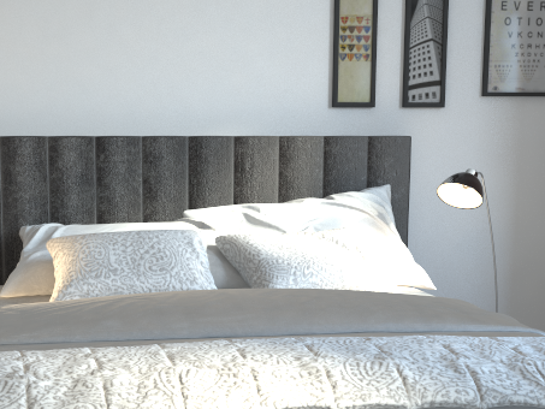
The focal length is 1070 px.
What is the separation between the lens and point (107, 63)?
157 inches

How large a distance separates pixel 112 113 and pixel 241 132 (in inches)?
19.4

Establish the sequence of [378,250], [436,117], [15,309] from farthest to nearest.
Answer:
[436,117]
[378,250]
[15,309]

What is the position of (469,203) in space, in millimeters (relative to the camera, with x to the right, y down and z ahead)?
(669, 2, 3731)

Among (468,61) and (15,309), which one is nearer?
(15,309)

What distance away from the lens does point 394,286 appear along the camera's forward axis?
3.47 m

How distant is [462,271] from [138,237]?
5.11 feet

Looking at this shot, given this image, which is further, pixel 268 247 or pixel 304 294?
pixel 268 247

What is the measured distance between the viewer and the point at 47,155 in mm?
3795

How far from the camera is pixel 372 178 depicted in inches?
160

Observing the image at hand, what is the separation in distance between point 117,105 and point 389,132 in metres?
1.05

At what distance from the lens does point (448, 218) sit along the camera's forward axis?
430 centimetres

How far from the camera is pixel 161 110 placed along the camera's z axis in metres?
4.03

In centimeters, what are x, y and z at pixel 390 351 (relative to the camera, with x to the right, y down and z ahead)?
(24, 30, 215)

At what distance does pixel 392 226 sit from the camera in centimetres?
389

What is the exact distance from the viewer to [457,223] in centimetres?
431

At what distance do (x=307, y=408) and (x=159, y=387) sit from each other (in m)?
0.28

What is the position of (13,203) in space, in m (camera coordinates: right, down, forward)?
(-0.92, 0.00, 3.77)

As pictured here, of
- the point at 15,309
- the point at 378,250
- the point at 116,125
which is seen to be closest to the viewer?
the point at 15,309

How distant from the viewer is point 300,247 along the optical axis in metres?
3.44

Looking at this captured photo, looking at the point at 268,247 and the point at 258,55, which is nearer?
the point at 268,247

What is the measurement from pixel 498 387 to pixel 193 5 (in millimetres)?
2381

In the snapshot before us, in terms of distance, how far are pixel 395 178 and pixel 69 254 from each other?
4.54 ft
